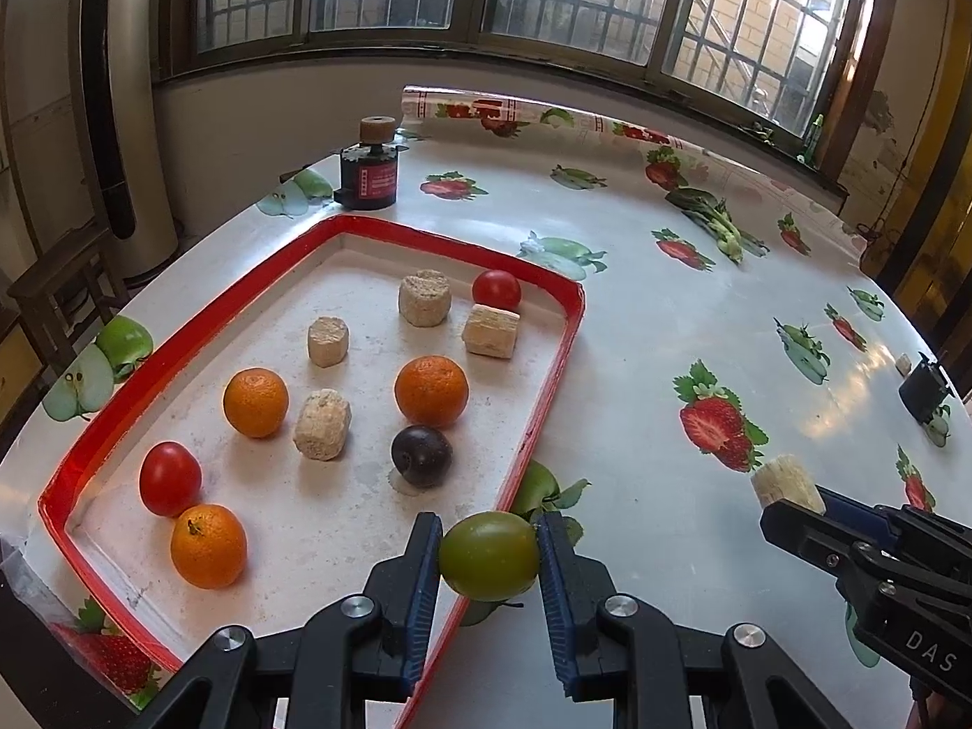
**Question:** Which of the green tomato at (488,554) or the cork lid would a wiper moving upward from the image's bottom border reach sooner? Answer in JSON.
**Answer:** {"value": "the green tomato"}

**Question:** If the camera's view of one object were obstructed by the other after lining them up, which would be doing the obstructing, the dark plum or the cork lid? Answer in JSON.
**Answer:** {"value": "the dark plum"}

